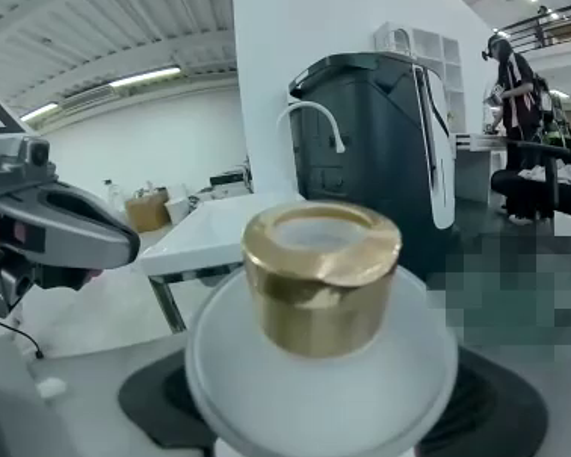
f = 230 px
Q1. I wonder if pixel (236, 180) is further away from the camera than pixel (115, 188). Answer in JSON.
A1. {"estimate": false}

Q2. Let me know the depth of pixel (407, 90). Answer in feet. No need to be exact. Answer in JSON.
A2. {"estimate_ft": 2}

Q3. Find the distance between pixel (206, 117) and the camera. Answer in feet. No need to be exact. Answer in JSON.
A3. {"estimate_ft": 13}

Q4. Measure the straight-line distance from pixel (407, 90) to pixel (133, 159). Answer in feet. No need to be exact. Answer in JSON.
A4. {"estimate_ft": 16}

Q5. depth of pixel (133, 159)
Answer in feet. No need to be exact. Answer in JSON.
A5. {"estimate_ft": 13}

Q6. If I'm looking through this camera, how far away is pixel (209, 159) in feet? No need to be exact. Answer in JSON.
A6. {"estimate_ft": 14}

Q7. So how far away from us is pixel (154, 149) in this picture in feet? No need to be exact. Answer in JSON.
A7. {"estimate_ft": 13}

